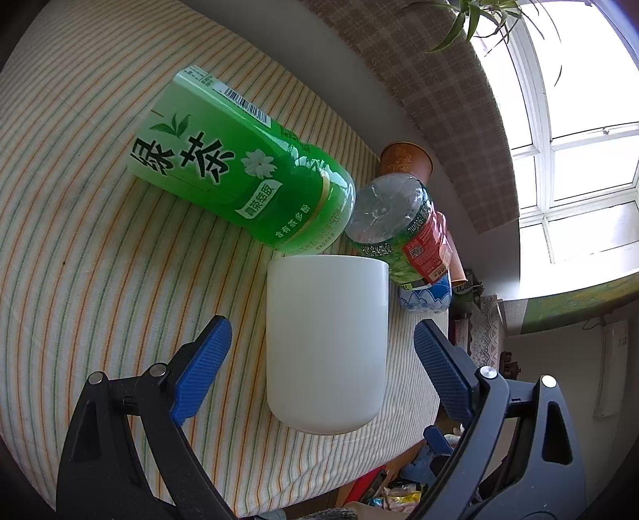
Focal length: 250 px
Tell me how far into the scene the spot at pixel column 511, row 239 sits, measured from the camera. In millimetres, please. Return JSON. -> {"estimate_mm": 517}
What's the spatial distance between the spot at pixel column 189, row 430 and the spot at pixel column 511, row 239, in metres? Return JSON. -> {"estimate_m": 0.734}
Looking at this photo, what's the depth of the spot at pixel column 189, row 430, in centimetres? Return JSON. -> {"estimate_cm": 9.8}
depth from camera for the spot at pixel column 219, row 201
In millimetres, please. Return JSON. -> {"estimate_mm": 104}
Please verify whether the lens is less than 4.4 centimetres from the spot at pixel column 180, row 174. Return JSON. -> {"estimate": false}
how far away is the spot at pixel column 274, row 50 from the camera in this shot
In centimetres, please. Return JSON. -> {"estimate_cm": 21.5}
